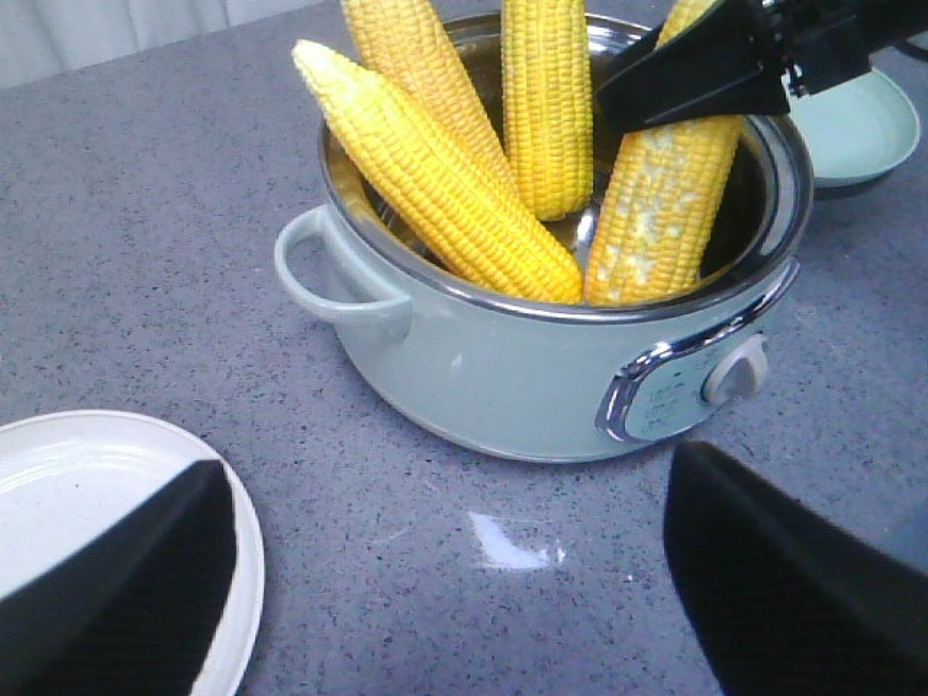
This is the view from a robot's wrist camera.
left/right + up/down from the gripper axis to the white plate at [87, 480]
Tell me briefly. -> The gripper should go 18.2 centimetres left and 14.1 centimetres down.
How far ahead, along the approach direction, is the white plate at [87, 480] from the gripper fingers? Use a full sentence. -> The approach-axis offset between the TCP and the white plate at [87, 480] is 21.3 centimetres.
